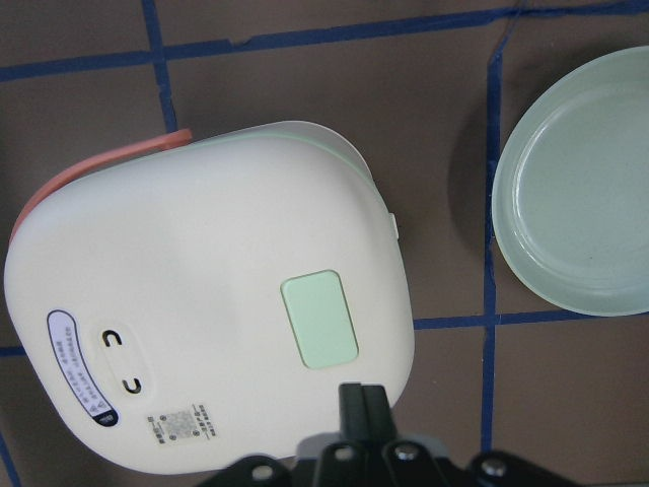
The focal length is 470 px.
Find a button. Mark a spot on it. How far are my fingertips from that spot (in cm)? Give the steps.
Where the fingertips would meet: at (361, 413), depth ≈ 16.0 cm
Button: at (314, 296), depth ≈ 20.8 cm
Forward = object depth - fingertip depth = 20.8 - 16.0 = 4.8 cm
Right of the fingertips ≈ -1.7 cm
Down from the fingertips ≈ -3.4 cm
Straight-line distance = sqrt(forward^2 + right^2 + down^2) = sqrt(4.8^2 + (-1.7)^2 + (-3.4)^2) = 6.1 cm
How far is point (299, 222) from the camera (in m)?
0.201
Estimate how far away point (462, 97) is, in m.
0.351
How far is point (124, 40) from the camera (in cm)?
34.8
